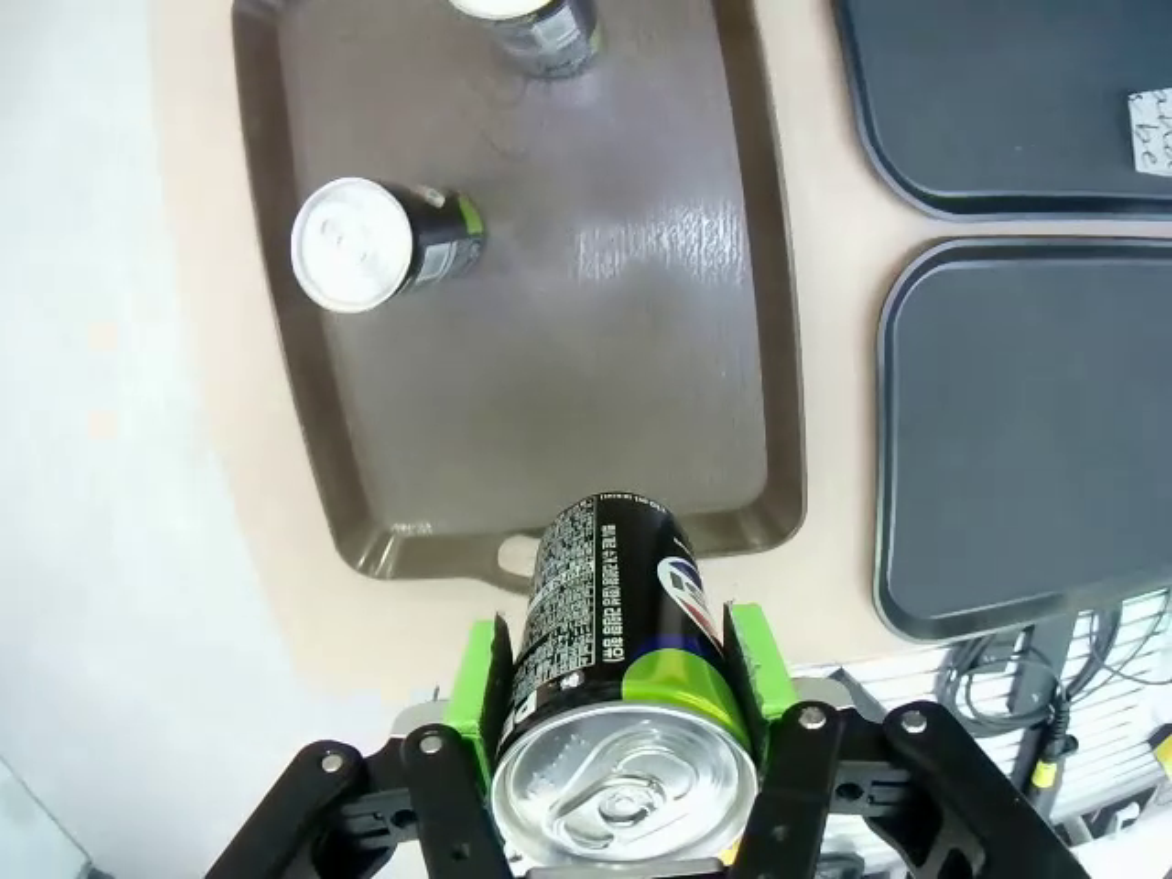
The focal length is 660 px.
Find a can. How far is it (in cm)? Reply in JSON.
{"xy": [625, 768], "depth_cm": 10.4}
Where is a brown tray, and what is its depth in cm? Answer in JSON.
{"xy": [612, 348], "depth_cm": 36.0}
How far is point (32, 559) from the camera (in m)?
0.465
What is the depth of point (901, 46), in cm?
28.3
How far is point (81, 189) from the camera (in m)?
0.334
